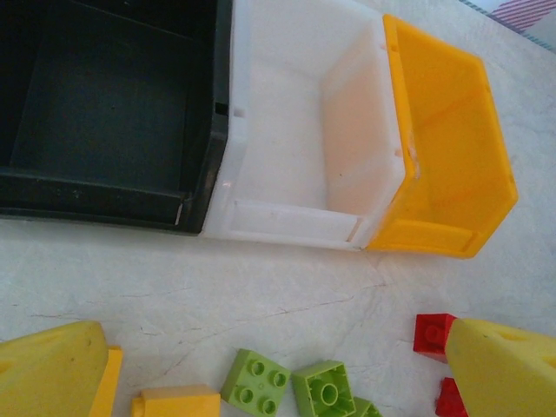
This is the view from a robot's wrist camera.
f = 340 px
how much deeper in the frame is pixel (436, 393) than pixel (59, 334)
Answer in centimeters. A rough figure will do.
About 20 cm.
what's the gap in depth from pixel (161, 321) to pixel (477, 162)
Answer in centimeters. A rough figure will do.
Pixel (477, 162) is farther by 9 cm.
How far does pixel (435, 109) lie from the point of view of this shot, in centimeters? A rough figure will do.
The depth is 35 cm.
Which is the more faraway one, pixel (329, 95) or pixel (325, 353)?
I think pixel (329, 95).
